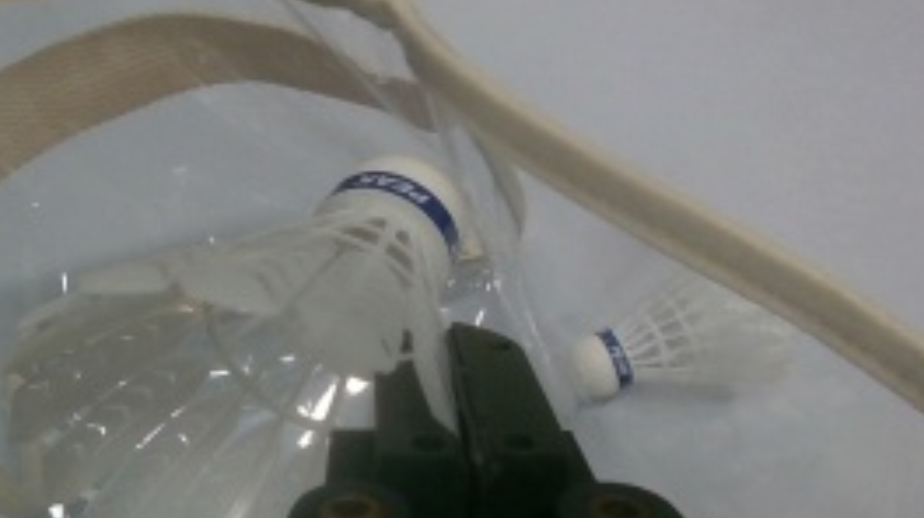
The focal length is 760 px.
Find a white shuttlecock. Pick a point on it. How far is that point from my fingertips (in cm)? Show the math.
Where the fingertips would meet: pixel (433, 393), depth ≈ 11.4 cm
White shuttlecock: pixel (698, 337), depth ≈ 29.0 cm
Ahead = object depth - fingertip depth = 29.0 - 11.4 = 17.6 cm
Right of the fingertips ≈ 11.7 cm
Down from the fingertips ≈ -1.0 cm
Distance = sqrt(ahead^2 + right^2 + down^2) = sqrt(17.6^2 + 11.7^2 + (-1.0)^2) = 21.2 cm
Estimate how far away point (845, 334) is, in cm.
12.4
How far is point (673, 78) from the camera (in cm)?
37.1
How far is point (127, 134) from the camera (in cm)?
31.4
